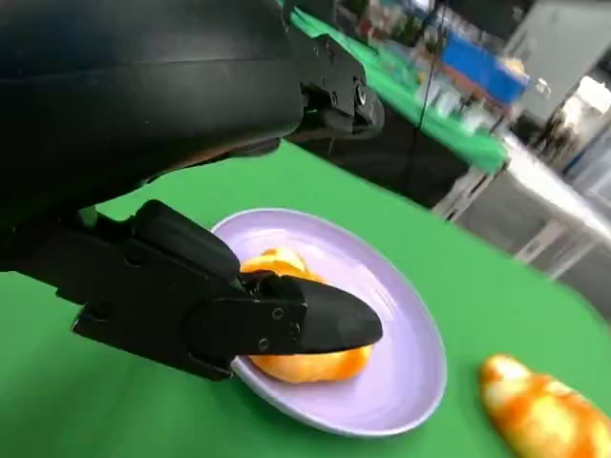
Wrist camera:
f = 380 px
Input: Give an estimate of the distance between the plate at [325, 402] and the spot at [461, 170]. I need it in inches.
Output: 36.4 in
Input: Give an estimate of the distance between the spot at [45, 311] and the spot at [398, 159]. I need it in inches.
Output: 36.5 in
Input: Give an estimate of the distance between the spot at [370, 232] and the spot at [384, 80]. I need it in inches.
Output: 24.9 in
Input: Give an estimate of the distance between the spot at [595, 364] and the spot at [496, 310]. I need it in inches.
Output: 6.1 in
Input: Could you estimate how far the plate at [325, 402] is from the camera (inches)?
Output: 9.0 in
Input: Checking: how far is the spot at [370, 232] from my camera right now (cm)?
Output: 44.1 cm
